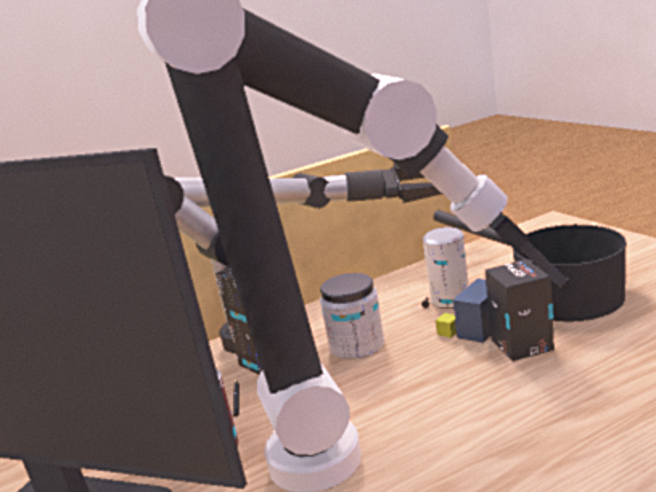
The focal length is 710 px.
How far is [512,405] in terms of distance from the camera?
88.8 centimetres

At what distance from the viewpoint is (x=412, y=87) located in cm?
77.7

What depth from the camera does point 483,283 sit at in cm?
108.5

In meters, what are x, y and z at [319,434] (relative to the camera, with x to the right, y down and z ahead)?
(-0.010, 0.211, 0.783)

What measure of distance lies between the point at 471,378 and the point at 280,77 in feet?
1.631

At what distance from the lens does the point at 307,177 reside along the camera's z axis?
1.348 metres

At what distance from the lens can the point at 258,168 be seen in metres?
0.699

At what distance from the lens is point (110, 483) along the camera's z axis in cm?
86.7

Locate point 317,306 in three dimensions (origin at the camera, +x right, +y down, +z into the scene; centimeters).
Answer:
(-1.9, 10.8, 127.0)

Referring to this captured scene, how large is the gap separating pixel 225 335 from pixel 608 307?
1.957ft

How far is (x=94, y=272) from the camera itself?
0.624 meters

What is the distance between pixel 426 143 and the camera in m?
0.801

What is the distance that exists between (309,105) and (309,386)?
0.982ft
